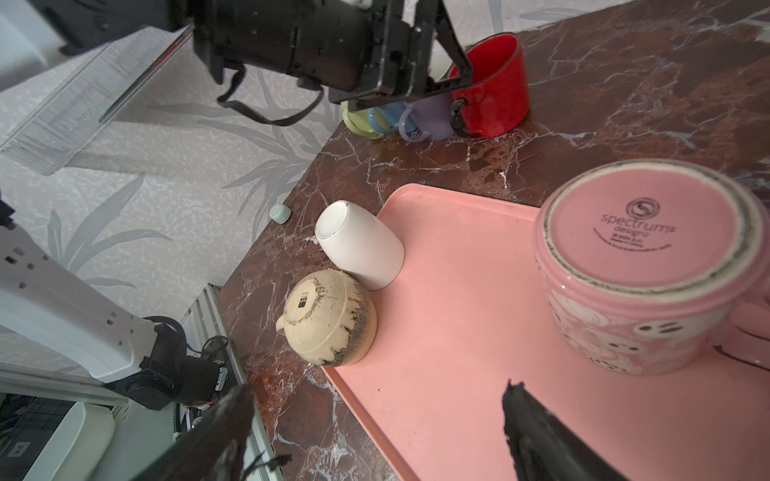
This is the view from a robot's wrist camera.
What is the length of the white mug at x=362, y=246 at its widest or tallest, whichever is longer (inches)? Answer in JSON.

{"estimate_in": 4.7}

Would the white mug at x=362, y=246 go between two walls 5 inches apart? Answer in JSON.

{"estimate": true}

closer to camera: the pink tray or the pink ghost-print mug at x=653, y=233? Answer in JSON.

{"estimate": "pink ghost-print mug"}

If I drew a straight line from the pink tray at x=466, y=331 to the white mug at x=362, y=246, how long would it be (inches)? Answer in JSON.

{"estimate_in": 5.5}

